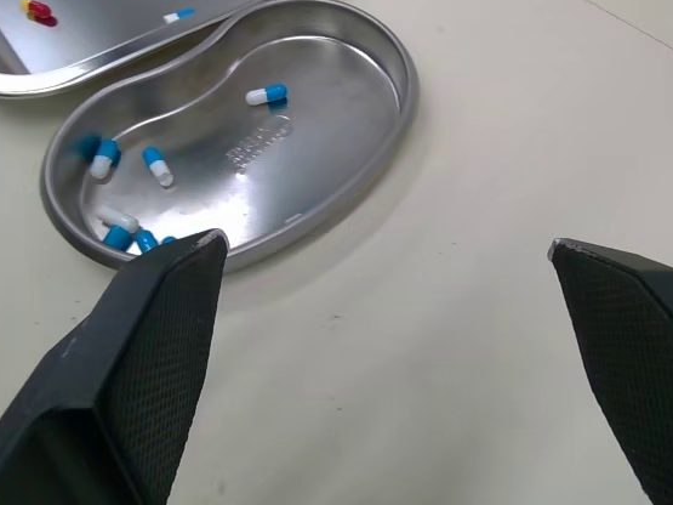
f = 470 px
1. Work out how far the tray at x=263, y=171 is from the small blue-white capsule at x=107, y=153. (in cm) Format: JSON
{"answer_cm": 7.0}
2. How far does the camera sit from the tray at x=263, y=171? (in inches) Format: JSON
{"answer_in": 8.8}
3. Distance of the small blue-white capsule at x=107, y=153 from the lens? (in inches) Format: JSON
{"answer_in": 8.4}
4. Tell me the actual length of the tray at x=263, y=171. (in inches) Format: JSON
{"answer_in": 6.9}
